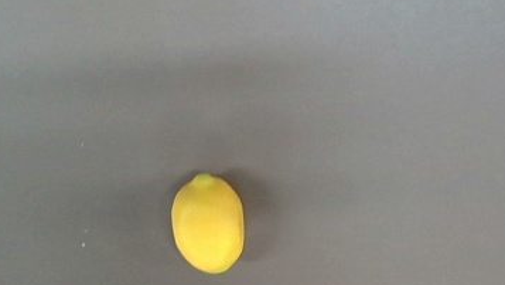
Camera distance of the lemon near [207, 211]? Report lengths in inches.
The camera is 18.0in from the lemon near [207, 211].
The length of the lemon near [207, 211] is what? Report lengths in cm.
It comes to about 8.5cm.
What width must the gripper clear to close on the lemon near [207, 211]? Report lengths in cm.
I'd estimate 6.0cm.
